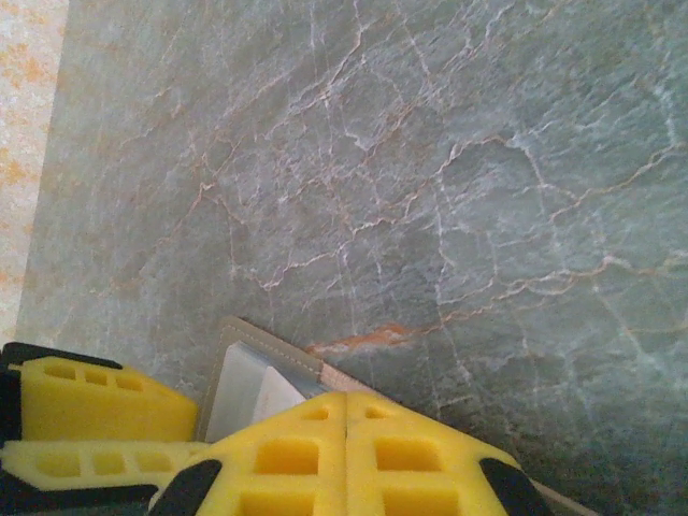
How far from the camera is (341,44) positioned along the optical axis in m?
0.142

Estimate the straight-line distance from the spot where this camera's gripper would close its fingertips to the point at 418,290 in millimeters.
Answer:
34

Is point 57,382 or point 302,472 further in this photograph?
point 57,382

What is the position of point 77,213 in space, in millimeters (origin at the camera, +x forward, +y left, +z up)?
(365, 237, 36)

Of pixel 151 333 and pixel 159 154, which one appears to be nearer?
pixel 151 333

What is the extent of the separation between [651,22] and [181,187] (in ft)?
0.659

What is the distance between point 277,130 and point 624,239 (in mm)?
124

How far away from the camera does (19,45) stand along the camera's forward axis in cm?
56.0

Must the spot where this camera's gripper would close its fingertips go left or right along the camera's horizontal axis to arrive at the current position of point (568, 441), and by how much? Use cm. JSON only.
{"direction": "right", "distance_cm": 4.2}

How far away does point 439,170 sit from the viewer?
0.354 feet

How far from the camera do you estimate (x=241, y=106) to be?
18.4cm

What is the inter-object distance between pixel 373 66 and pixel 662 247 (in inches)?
3.67

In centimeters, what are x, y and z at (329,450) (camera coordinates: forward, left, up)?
(6.7, 0.3, -3.1)

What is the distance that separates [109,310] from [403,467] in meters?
0.261

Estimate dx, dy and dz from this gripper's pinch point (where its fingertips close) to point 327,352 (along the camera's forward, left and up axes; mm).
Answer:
(34, 7, 6)

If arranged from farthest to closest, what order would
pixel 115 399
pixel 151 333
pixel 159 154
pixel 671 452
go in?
pixel 159 154
pixel 151 333
pixel 115 399
pixel 671 452

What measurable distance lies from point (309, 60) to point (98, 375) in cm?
14.1

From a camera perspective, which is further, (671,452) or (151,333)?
(151,333)

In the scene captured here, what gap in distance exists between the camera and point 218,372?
16.6cm

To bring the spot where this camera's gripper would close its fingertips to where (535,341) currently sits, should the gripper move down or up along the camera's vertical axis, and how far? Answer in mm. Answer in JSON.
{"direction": "up", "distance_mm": 17}

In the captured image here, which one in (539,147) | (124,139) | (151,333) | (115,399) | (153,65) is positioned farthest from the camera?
(124,139)

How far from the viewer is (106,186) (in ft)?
1.024

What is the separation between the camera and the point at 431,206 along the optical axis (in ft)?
0.355

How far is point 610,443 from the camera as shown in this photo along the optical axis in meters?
0.075

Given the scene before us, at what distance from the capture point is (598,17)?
8.5 centimetres

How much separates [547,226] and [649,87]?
0.031 m

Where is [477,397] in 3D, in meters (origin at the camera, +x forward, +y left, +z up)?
(0.093, -0.029, -0.032)
